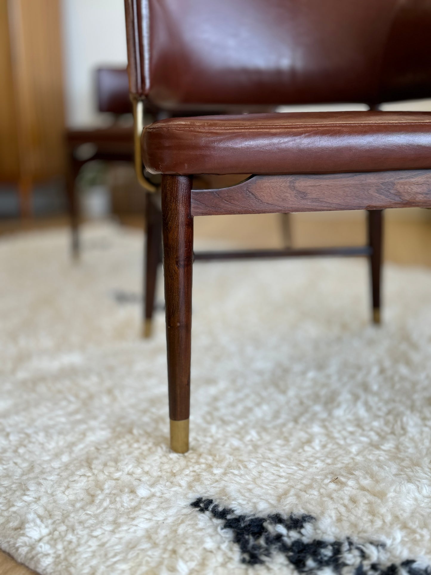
Comparing the blurred background chair @ (100, 138) with the tapered wooden leg @ (177, 302), the nearer to the camera is the tapered wooden leg.
The difference in camera distance, the brass accent rod @ (137, 145) minus the point at (362, 163), is 24cm.
A string stretched from the brass accent rod @ (137, 145) to the brass foot cap @ (179, 436) would measure 49cm.
From the viewpoint of this photo, the brass foot cap @ (179, 436) is 127cm away.
Looking through the camera, the point at (34, 468) is about 125cm away.
